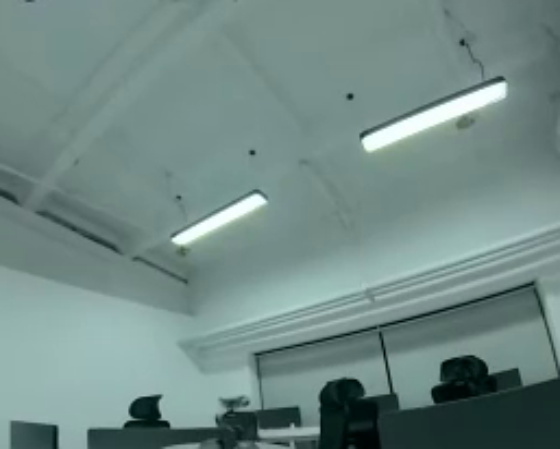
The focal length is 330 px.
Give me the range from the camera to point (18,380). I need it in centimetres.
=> 205 centimetres.
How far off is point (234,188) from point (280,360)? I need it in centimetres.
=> 220 centimetres.
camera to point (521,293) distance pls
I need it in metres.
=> 2.97 metres.
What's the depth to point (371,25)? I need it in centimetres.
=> 232 centimetres.
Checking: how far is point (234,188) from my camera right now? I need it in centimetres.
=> 347 centimetres.
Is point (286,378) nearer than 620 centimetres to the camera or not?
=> Yes.
